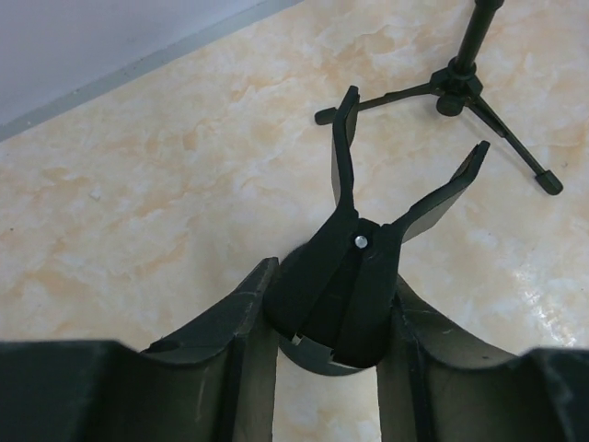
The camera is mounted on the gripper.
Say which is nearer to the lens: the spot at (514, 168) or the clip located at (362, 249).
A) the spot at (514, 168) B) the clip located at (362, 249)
B) the clip located at (362, 249)
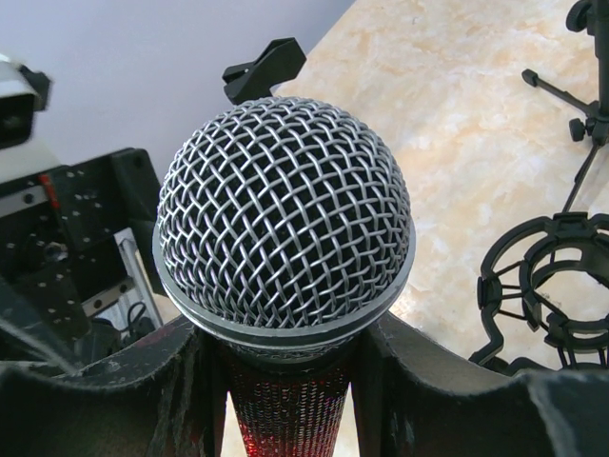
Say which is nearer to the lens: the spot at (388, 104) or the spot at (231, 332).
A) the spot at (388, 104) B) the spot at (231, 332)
B) the spot at (231, 332)
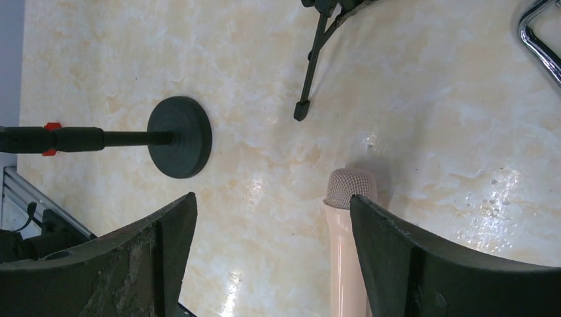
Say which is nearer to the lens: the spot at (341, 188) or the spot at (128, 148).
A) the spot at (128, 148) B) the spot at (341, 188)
B) the spot at (341, 188)
